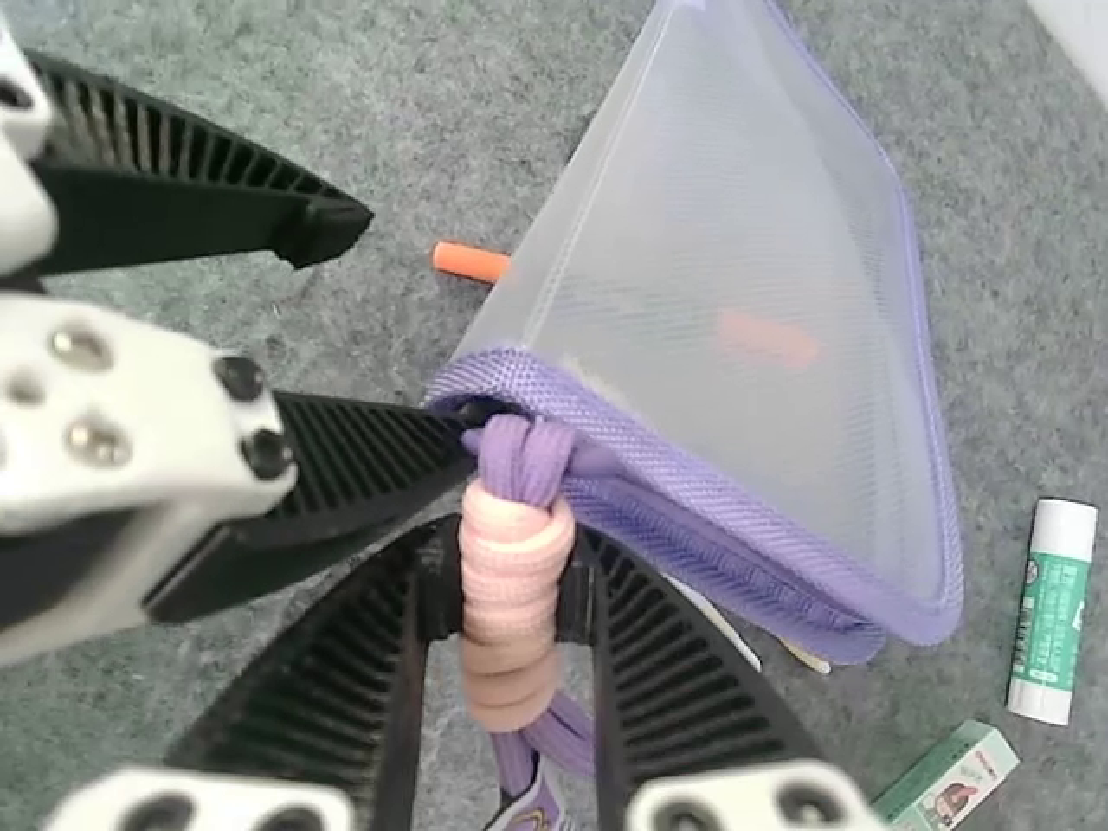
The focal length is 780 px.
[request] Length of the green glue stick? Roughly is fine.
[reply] ~8 centimetres
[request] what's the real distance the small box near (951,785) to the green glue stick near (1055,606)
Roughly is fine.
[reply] ~8 centimetres
